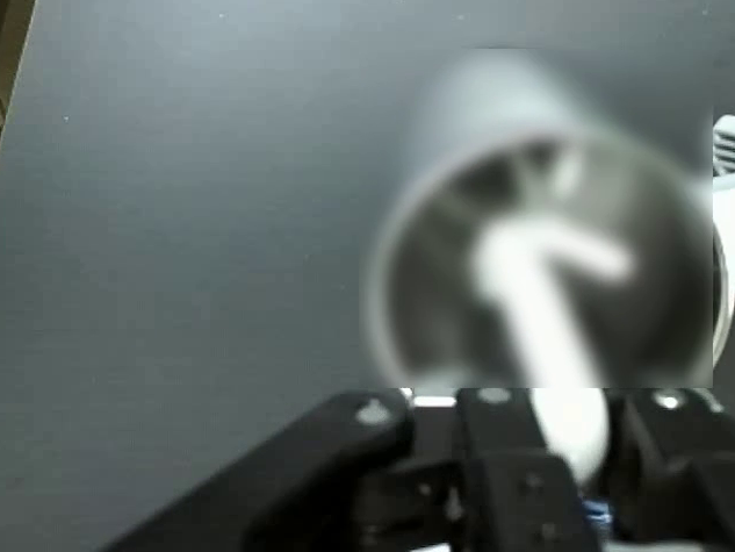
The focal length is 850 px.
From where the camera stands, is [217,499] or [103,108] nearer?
[217,499]

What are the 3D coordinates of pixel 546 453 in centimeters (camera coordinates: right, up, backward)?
(2.2, -2.2, -10.6)

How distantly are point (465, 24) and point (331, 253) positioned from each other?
133 mm

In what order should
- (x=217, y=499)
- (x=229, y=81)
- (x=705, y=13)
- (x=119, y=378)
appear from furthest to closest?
(x=119, y=378) > (x=229, y=81) > (x=705, y=13) > (x=217, y=499)

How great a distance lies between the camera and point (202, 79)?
1.399 ft

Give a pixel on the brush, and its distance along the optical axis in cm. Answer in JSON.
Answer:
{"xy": [570, 422], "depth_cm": 13.8}

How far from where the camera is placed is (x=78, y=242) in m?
0.46

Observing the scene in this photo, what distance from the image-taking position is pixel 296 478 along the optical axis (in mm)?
106

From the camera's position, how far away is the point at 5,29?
1.498 ft

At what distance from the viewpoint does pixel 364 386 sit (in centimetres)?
48.1

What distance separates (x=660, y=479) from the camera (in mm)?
112

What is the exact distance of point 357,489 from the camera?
112mm

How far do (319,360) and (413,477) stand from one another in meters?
0.35

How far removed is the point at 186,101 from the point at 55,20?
0.07 metres

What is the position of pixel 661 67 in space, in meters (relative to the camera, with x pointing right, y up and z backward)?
(0.140, 0.099, -0.402)

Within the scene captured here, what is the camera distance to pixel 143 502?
1.662ft

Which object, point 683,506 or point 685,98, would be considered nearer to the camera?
point 683,506

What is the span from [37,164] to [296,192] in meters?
0.14
